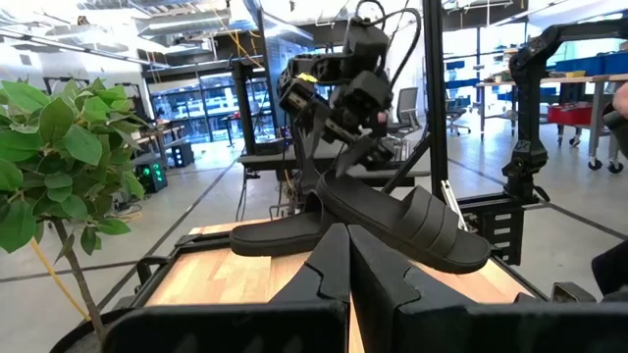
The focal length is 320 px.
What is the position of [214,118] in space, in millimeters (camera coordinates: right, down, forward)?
(-1733, -1045, 5382)

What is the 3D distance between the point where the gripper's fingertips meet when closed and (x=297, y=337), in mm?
75

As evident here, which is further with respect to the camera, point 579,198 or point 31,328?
point 579,198

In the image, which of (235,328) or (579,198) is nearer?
(235,328)

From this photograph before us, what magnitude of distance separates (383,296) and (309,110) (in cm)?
39.2

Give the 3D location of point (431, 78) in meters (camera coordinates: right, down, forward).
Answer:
(0.285, -0.250, 0.786)

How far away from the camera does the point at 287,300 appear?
58 millimetres

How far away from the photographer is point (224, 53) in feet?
17.13

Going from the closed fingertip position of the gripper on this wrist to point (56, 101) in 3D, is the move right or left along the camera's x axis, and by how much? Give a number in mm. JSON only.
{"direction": "left", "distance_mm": 231}

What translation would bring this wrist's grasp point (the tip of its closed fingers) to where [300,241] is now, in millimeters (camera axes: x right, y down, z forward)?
(-34, 75, 371)

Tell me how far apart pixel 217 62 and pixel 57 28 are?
83.80 inches

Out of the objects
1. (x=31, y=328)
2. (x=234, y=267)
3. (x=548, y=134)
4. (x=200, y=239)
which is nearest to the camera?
(x=234, y=267)

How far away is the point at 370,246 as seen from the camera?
0.279 ft

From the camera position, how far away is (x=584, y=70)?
3.31 m

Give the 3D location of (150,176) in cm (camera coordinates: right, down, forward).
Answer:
(-240.2, -5.4, 457.8)

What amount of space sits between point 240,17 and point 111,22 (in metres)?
1.87

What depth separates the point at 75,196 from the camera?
316 mm

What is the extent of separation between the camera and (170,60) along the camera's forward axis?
5150mm

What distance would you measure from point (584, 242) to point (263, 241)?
2.52 metres

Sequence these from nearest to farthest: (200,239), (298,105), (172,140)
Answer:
(298,105) → (200,239) → (172,140)

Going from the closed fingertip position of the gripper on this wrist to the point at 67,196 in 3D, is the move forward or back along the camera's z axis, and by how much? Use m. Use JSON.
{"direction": "forward", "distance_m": 0.192}

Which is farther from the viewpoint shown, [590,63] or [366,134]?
[590,63]

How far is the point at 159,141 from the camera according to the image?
5102 mm

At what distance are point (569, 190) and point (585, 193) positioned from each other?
0.412 feet

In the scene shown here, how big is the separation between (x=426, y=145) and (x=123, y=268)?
2667 mm

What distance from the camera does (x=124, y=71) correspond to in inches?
197.38

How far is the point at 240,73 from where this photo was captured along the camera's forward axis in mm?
1319
